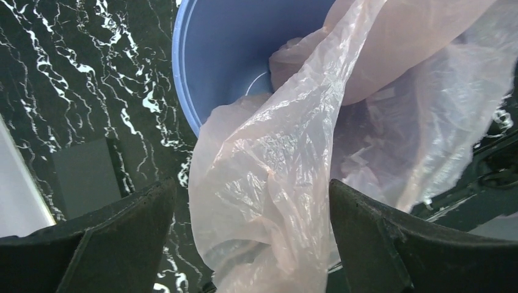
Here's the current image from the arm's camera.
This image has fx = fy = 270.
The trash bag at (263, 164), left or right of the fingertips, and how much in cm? 0.8 centimetres right
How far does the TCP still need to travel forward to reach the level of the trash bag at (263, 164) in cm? about 0.6 centimetres
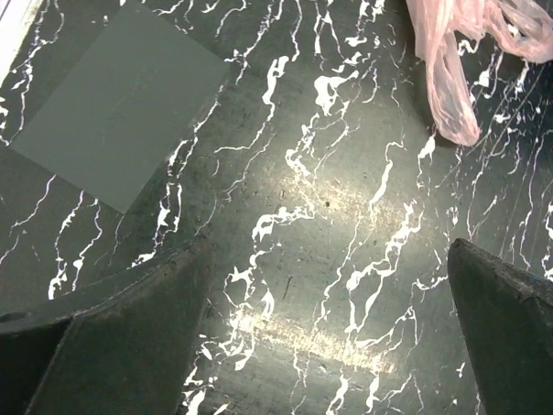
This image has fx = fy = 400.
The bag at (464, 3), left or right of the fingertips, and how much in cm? 12.6 centimetres right
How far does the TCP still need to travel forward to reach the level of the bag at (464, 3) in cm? about 30.3 centimetres
